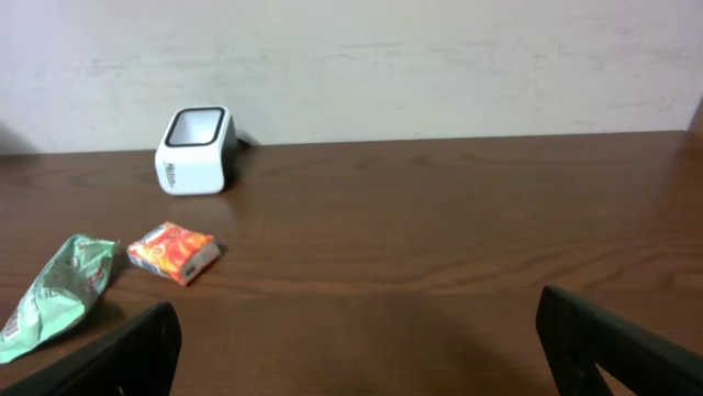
Input: can u tell if the green packet at (69, 285) is left or right of gripper
Output: left
Input: How much more must the gripper move forward for its fingers to be level with the green packet at (69, 285)?
Output: approximately 16.4 centimetres
